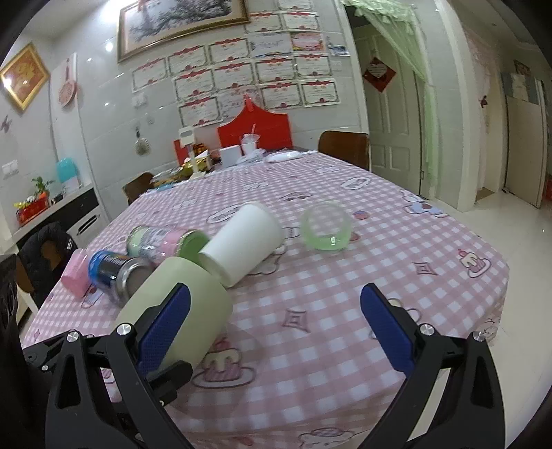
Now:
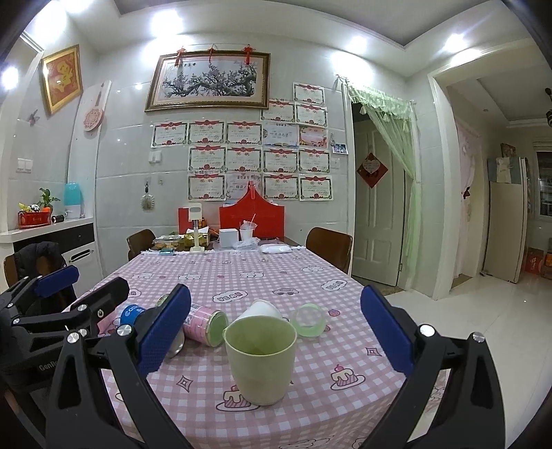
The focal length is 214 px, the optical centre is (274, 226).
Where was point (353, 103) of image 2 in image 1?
[345, 5]
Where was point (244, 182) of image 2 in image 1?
[239, 98]
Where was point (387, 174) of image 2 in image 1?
[396, 77]
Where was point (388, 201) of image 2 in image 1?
[401, 105]
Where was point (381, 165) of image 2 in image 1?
[388, 68]
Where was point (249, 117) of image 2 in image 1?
[232, 34]
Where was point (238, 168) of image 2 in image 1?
[231, 85]
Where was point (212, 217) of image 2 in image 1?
[212, 141]
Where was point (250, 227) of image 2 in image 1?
[252, 140]
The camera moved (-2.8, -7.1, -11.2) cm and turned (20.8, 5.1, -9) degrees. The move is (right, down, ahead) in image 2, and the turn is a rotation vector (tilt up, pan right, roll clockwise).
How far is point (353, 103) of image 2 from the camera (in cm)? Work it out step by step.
Same point in image 1: (345, 5)
Lens distortion: too large to triangulate
Estimated depth: about 159.0 cm
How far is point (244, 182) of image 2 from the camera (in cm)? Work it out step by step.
Same point in image 1: (239, 98)
Lens distortion: too large to triangulate
Estimated depth: about 149.2 cm
